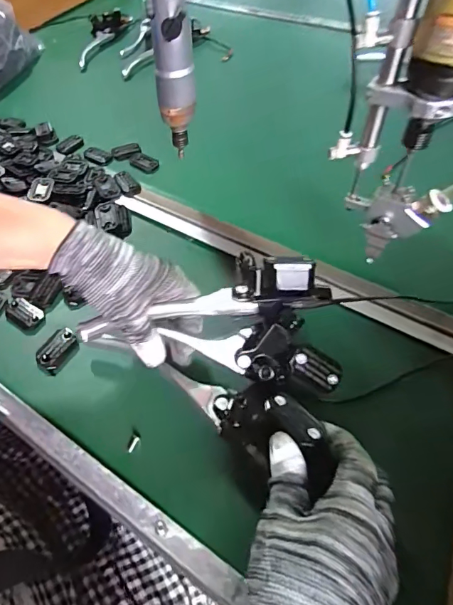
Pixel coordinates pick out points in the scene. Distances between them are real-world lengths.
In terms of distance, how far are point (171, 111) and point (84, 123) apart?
38.7 cm

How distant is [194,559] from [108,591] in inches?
6.22

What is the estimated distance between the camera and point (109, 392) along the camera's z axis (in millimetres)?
390

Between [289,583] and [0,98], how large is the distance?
30.11 inches

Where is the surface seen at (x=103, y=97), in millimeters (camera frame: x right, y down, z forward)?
(-229, -379, 704)

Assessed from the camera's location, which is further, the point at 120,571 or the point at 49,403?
the point at 120,571

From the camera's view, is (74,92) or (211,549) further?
(74,92)

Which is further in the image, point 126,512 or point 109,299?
point 126,512

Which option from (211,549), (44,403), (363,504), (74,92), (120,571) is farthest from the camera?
(74,92)

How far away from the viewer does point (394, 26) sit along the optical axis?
0.280m

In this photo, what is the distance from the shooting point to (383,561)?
0.291 meters

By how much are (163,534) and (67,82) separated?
71.4 centimetres

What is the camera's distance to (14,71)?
655 mm

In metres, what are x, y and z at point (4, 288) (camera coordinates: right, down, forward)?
(-0.244, -0.017, 0.431)

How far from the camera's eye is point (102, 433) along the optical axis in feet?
1.218

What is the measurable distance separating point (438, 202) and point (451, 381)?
0.525 ft

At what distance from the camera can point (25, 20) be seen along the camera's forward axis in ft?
2.502

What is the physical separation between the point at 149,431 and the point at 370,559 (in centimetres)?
16.9

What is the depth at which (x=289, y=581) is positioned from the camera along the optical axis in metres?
0.272

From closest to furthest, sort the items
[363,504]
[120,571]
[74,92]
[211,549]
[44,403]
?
[363,504] < [211,549] < [44,403] < [120,571] < [74,92]

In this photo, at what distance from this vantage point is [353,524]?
0.283 metres

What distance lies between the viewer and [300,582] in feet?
0.889

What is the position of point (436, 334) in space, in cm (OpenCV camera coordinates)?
(18.2, 2.0, 45.5)
